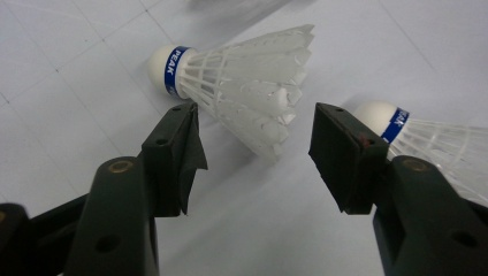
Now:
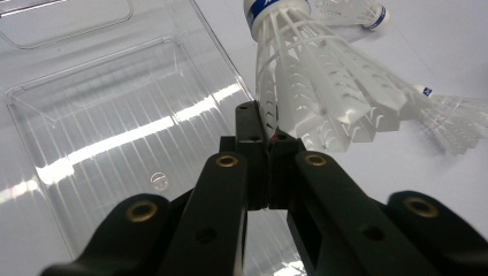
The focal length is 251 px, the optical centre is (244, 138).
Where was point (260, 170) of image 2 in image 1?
on the gripper
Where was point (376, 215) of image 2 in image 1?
on the gripper
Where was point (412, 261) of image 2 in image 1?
on the gripper
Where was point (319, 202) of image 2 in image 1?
on the gripper
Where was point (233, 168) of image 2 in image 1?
on the gripper
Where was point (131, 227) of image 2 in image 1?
on the gripper
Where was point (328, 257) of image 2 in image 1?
on the gripper
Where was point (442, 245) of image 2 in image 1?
on the gripper
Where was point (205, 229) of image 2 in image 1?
on the gripper
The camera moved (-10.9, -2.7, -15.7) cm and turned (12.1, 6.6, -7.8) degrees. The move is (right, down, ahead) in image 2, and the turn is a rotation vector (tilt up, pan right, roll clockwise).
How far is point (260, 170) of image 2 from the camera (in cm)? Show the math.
In image 1: it moves with the camera, so can't triangulate
Estimated depth ≈ 8.9 cm
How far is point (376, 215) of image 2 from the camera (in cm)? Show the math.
In image 1: it moves with the camera, so can't triangulate
Estimated depth ≈ 5.8 cm
